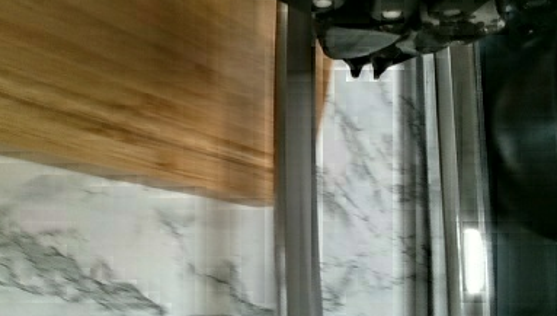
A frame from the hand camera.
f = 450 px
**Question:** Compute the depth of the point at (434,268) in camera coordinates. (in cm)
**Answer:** 31.0 centimetres

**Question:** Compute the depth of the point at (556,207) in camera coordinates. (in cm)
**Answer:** 28.9 centimetres

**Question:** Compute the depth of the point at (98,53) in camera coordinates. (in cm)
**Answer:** 16.8 centimetres

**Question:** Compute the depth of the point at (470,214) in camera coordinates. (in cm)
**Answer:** 30.1 centimetres

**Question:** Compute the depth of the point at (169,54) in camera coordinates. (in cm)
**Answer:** 18.8 centimetres

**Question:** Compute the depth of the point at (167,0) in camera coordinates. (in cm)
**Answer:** 19.1 centimetres

